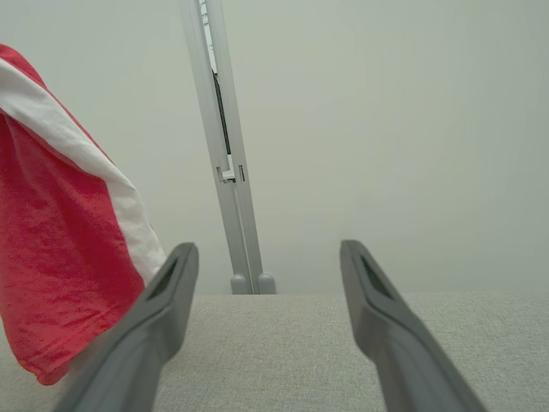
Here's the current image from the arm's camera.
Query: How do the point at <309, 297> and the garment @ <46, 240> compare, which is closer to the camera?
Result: The garment @ <46, 240>
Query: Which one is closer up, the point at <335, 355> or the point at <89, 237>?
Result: The point at <89, 237>
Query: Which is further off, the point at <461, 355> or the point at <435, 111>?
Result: The point at <435, 111>
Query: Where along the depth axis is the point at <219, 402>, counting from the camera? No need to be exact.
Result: About 12 inches
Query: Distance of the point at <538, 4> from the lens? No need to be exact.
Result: About 24 inches
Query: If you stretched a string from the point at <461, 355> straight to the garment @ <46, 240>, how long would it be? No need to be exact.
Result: About 15 inches
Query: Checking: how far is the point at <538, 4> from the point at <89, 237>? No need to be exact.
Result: About 30 inches
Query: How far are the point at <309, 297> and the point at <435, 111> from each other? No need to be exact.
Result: About 17 inches
